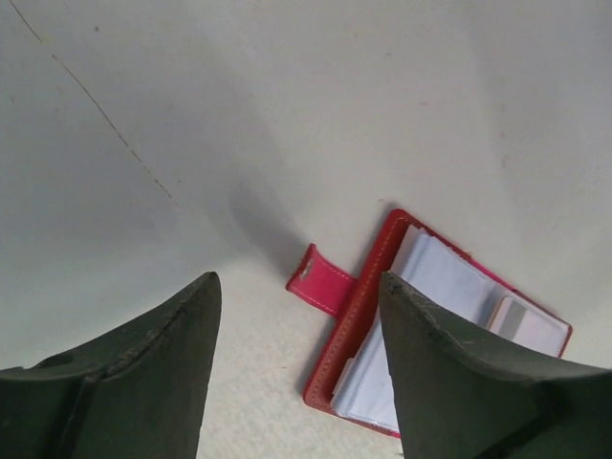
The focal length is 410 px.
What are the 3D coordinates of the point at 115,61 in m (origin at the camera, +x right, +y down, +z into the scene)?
(-0.070, -0.061, 0.149)

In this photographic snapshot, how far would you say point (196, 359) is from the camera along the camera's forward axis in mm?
107

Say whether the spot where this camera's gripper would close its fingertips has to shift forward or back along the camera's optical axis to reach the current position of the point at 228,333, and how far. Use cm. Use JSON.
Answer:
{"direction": "forward", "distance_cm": 2.6}

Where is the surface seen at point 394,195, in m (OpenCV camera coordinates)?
(0.044, -0.017, 0.205)

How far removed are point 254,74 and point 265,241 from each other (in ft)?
0.231

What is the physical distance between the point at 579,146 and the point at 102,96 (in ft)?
0.891

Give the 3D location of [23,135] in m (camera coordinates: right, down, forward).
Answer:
(-0.097, -0.032, 0.140)

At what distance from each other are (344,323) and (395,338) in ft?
0.265

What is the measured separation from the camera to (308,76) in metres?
0.181

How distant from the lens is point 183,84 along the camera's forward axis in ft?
0.523

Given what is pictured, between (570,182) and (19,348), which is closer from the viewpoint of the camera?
(19,348)

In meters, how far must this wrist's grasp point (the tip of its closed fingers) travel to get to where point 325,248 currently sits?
0.045

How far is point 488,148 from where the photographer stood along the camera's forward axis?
22.8cm

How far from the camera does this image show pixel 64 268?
148 millimetres

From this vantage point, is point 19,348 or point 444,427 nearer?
point 444,427

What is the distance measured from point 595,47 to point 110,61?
11.12 inches

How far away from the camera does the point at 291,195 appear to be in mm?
182

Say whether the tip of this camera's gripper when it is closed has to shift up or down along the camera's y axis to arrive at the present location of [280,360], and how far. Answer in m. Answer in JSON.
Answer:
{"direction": "down", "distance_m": 0.042}

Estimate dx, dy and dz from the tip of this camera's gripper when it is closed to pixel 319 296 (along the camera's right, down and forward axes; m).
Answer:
(0.009, 0.013, 0.042)

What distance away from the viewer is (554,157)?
25.2 centimetres

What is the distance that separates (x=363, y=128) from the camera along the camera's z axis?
0.195 m

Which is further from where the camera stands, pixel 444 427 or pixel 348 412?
pixel 348 412

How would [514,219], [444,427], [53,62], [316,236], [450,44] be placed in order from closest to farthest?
[444,427] < [53,62] < [316,236] < [450,44] < [514,219]

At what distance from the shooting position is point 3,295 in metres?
0.141

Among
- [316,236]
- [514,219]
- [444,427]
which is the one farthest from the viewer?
[514,219]

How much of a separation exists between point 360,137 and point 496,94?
0.301 ft

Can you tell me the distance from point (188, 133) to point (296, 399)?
0.129 meters
